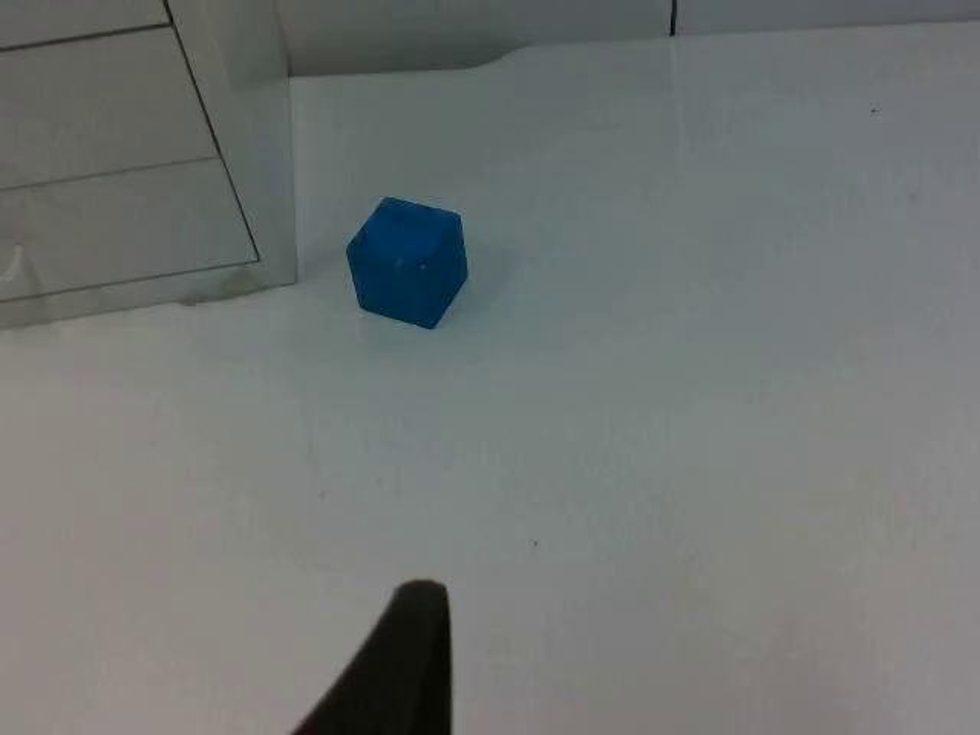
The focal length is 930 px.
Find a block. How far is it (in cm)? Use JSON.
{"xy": [406, 259], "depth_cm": 50.3}
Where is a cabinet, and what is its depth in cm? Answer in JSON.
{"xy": [123, 155], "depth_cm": 48.1}
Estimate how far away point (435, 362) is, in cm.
52.0
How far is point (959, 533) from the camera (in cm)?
42.7
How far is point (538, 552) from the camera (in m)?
0.437
